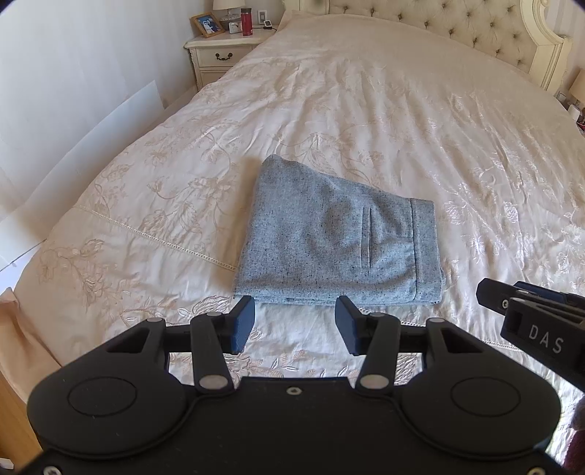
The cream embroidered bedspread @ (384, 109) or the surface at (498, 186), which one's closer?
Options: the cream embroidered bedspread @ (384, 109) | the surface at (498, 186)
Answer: the surface at (498, 186)
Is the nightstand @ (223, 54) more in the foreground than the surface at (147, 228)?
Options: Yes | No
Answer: No
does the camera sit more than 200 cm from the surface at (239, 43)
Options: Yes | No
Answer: No
